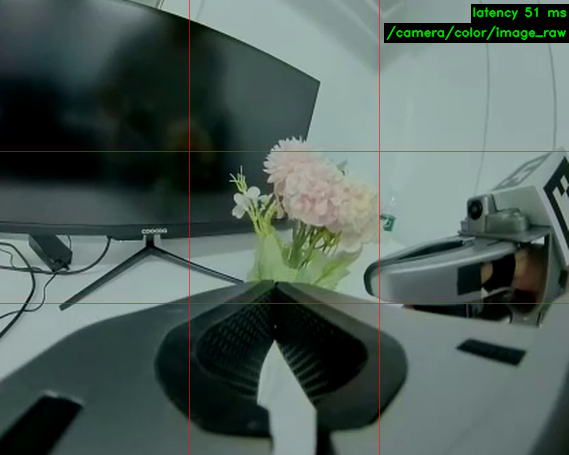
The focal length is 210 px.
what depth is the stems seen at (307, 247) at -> Estimated at 16.3 centimetres.
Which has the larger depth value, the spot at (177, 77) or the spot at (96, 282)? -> Probably the spot at (96, 282).
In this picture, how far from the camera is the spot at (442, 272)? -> Close to 11.0 centimetres.
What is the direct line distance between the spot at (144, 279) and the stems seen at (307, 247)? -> I get 34.5 centimetres.
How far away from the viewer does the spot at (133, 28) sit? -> Looks like 15.4 centimetres.
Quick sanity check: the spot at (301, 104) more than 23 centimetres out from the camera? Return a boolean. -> True
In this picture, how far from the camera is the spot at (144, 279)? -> Maybe 34.7 centimetres.
